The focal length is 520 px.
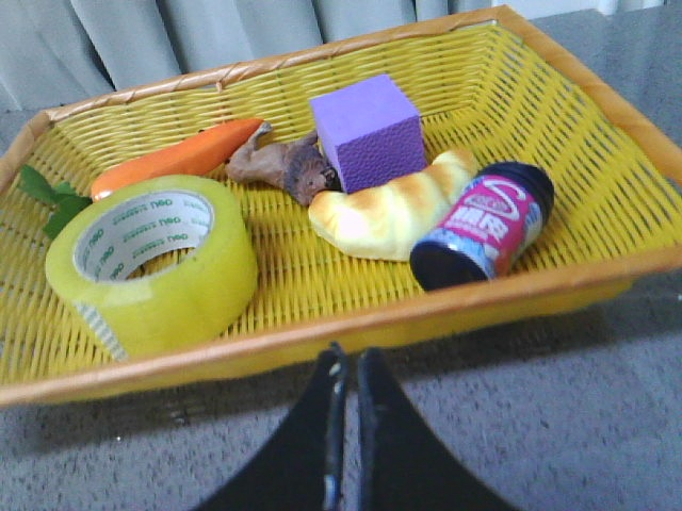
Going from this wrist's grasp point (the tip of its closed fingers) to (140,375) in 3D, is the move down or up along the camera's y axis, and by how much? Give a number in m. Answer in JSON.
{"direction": "down", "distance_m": 0.022}

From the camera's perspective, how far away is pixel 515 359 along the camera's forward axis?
0.271 meters

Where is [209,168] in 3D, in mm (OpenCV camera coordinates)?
(-105, -59, 404)

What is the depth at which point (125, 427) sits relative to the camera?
0.913ft

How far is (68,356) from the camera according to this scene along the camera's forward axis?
310 millimetres

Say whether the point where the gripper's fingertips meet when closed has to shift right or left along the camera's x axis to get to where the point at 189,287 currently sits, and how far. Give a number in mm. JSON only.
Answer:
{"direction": "left", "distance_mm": 82}

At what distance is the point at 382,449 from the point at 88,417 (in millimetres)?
264

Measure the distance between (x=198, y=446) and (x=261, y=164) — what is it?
8.01 inches

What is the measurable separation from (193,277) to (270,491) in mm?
220

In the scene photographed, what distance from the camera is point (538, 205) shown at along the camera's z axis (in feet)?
0.921

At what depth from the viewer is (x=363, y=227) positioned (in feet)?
1.020

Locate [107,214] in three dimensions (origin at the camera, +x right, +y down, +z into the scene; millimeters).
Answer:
(-148, -19, 326)

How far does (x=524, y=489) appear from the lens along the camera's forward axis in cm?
22.6

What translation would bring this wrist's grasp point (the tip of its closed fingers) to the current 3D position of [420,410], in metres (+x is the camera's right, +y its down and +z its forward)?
(0.037, 0.051, 0.143)

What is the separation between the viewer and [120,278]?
340 mm

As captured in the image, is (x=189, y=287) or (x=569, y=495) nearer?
(x=569, y=495)

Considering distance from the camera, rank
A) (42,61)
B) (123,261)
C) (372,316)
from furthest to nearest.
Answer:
(42,61) > (123,261) > (372,316)

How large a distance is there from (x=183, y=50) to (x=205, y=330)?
411 millimetres

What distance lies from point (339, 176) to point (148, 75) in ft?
1.134

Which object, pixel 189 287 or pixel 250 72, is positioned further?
pixel 250 72

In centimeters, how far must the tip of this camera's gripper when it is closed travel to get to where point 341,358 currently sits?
1.4

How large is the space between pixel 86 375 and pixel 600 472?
0.724 feet

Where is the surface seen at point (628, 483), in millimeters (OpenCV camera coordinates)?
(119, 101, 221)

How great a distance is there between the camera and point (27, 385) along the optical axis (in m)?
0.220

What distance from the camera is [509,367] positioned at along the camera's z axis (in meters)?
0.268

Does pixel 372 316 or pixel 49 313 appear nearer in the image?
pixel 372 316

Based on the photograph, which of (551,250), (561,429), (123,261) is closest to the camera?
(561,429)
